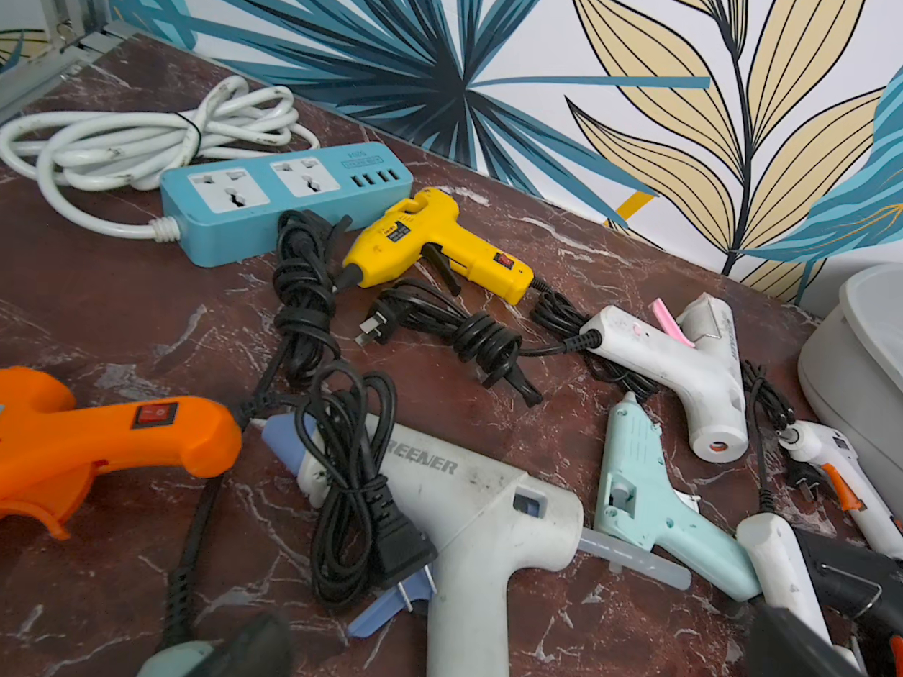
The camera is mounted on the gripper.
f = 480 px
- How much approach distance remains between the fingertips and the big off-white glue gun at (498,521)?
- The approach depth from the fingertips to the big off-white glue gun at (498,521) is about 0.11 m.
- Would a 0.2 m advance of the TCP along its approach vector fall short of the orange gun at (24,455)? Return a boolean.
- false
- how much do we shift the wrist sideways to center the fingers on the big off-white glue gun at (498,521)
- The horizontal offset in the image from the tool tip to the big off-white glue gun at (498,521) is 0.01 m to the left.
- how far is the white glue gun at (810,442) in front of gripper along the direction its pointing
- To be level with the white glue gun at (810,442), the gripper must still advance 0.24 m.
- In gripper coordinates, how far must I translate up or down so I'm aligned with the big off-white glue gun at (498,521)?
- For the arm to point straight at the big off-white glue gun at (498,521), its up/down shift in the end effector's frame is 0.08 m down.
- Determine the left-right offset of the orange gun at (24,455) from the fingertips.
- To be in line with the orange gun at (24,455), the fingertips should slide 0.19 m to the left.
